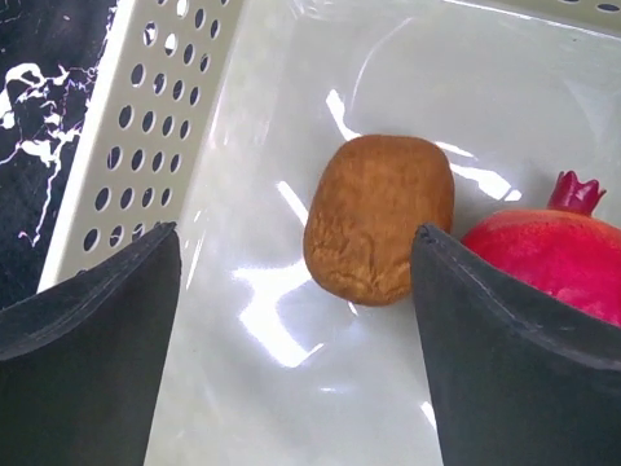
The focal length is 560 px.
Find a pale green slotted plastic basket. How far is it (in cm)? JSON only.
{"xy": [179, 39], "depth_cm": 21.1}
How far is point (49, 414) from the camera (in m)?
0.073
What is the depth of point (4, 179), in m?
0.282
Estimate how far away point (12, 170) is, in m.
0.281
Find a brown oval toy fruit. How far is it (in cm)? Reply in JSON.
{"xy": [379, 218], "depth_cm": 20.0}
